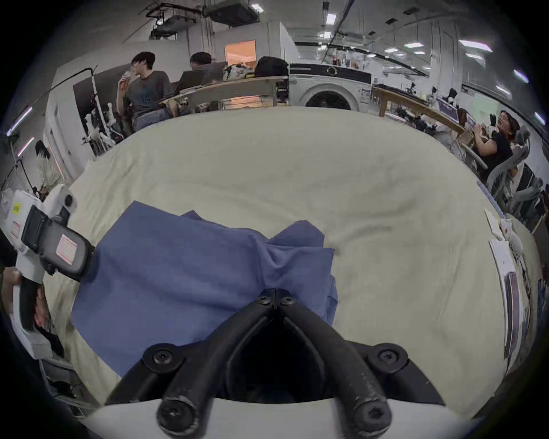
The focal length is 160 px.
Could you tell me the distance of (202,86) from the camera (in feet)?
2.798

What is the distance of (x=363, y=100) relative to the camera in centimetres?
81.6

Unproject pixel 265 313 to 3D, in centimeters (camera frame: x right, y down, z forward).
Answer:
(-0.4, 4.5, 6.9)

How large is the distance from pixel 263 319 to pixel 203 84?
60.95 inches

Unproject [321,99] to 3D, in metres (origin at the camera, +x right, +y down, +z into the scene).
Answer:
(0.331, -0.850, 0.914)

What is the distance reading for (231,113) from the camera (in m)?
0.610

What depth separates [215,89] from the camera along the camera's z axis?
0.805 m

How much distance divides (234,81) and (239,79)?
5.48 inches

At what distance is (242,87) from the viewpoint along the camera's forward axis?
81.4 centimetres

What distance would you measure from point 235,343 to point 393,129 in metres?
0.771

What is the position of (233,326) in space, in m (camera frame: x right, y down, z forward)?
(-0.017, 0.045, 0.057)

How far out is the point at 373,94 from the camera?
30.48 inches

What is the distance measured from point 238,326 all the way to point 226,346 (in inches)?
0.42

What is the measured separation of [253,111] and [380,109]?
0.982 meters

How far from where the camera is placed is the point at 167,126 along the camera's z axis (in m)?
0.650

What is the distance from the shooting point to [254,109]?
657 millimetres

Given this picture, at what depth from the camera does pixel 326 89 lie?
2.751 feet

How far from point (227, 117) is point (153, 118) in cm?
100.3
